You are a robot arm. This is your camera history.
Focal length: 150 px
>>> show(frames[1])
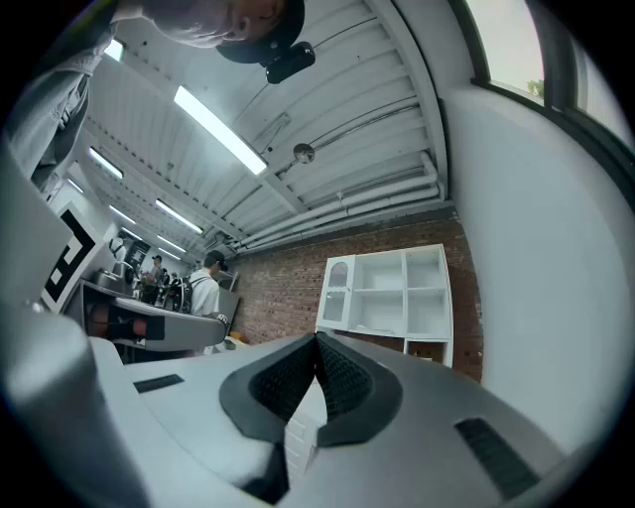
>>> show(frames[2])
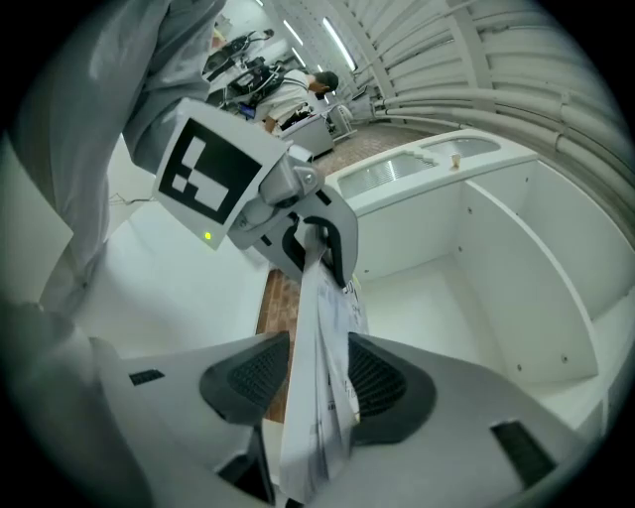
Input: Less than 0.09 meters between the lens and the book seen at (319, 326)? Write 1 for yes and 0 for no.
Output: 0
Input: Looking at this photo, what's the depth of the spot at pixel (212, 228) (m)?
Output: approximately 0.09 meters
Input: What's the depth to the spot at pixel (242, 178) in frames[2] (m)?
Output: approximately 0.08 meters
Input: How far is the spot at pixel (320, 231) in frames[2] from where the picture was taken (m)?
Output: approximately 0.17 meters
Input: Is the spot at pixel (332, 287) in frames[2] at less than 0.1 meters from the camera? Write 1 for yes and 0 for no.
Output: 0
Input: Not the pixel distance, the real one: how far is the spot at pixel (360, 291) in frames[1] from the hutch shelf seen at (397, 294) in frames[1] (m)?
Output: approximately 0.29 meters
